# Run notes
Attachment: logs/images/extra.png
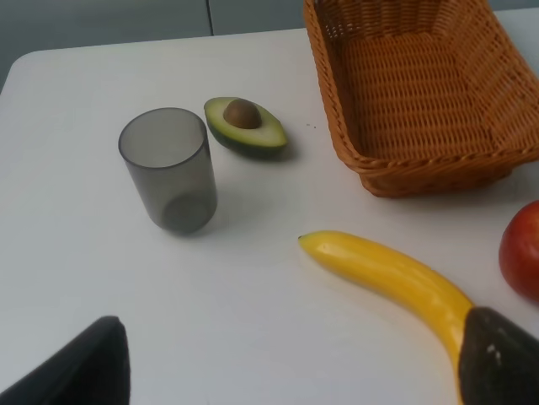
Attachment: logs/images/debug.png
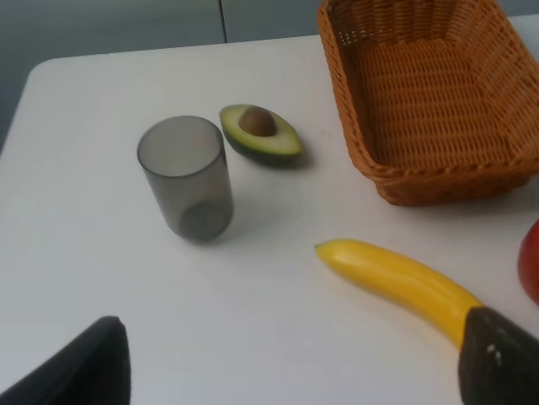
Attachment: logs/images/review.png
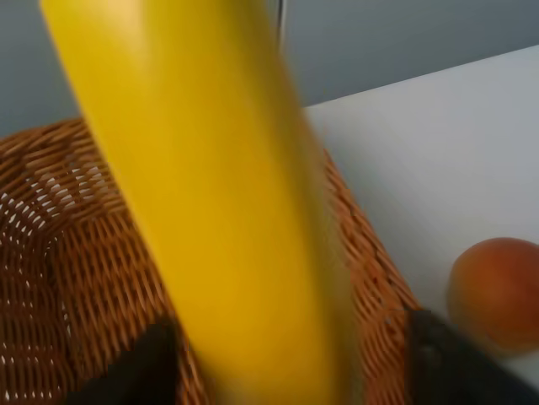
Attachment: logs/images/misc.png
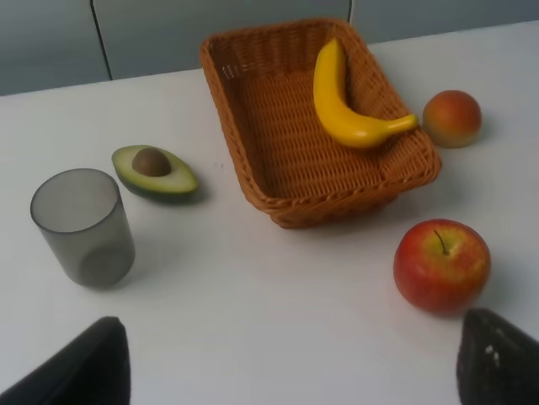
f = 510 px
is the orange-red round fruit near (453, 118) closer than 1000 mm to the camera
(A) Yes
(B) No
A
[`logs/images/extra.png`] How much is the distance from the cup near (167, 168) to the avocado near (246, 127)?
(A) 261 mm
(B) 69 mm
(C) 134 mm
C
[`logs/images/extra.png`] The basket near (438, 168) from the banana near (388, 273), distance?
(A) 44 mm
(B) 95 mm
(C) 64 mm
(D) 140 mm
B
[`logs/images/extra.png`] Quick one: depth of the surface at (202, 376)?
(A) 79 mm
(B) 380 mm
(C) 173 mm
B
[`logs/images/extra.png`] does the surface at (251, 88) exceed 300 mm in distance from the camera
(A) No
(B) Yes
B
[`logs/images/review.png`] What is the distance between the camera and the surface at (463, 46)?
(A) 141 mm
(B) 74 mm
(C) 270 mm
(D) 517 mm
D
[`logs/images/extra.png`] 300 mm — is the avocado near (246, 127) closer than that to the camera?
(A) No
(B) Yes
A
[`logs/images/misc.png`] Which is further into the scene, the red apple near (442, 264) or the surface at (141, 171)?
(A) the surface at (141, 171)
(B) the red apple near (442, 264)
A
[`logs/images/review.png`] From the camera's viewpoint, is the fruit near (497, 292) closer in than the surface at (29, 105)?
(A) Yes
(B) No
A
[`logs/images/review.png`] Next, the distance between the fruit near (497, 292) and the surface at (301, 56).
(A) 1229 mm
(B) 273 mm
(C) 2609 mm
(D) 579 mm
B
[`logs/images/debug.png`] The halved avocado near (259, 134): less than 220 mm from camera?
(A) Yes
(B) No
B
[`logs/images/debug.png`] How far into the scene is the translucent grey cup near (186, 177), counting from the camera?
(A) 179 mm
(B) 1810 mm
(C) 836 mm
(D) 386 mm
D
